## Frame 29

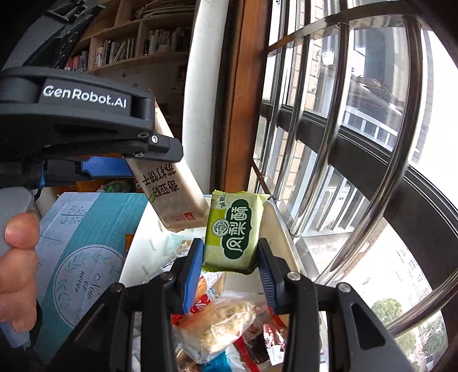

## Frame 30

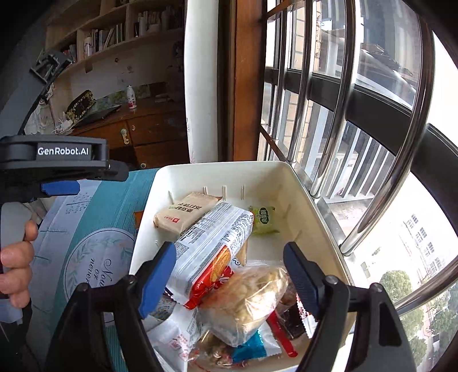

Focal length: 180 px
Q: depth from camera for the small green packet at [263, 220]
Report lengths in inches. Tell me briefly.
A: It's about 12.2in away.
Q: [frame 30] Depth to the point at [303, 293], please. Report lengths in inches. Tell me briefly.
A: It's roughly 3.0in from the lens.
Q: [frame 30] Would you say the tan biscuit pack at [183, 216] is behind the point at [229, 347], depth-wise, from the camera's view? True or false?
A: true
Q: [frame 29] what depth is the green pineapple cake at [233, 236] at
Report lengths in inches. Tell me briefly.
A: About 4.5in from the camera.
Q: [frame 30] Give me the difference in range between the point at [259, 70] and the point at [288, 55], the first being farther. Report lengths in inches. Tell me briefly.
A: About 5.1in.
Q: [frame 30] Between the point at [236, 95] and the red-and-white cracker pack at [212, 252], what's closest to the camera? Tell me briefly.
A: The nearer one is the red-and-white cracker pack at [212, 252].
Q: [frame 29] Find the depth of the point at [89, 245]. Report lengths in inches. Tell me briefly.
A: Approximately 11.5in.
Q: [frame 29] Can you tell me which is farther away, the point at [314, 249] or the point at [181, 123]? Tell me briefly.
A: Probably the point at [181, 123].
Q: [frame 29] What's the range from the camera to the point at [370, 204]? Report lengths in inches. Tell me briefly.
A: It's roughly 5.3in from the lens.
